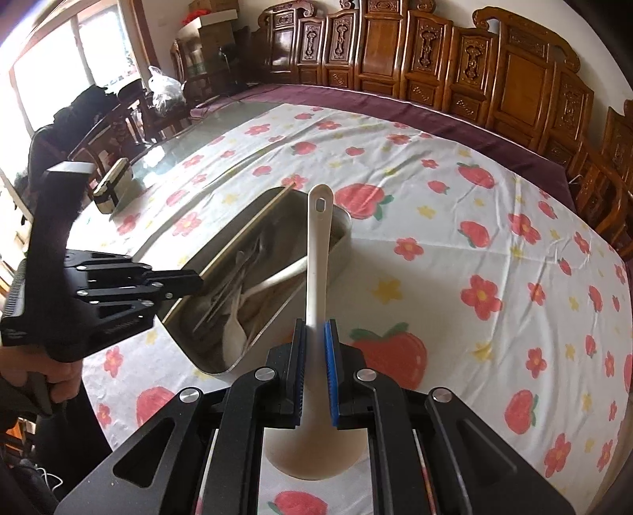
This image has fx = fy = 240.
<question>From the camera's point of view, how much farther is the spot at pixel 322,93 than the spot at pixel 507,344? I need it in metres. Just the number.</question>
<answer>0.816</answer>
<question>From where this photo was taken, how far away is the spot at pixel 251,282? I need it in metres. Just the number.</question>
<answer>0.275</answer>
<question>am i right that the spot at pixel 177,98 is further from camera than the spot at pixel 429,426
Yes or no?</question>
<answer>yes</answer>
<question>distance camera the spot at pixel 419,275
I need it in metres. Just the number.</question>
<answer>0.259</answer>
<question>Find out if the spot at pixel 296,127 is farther than 0.7 m from the camera
Yes or no?</question>
<answer>no</answer>
<question>Please give distance of the spot at pixel 429,426 from the spot at pixel 322,93. I need it in metres. Just the number.</question>
<answer>1.333</answer>
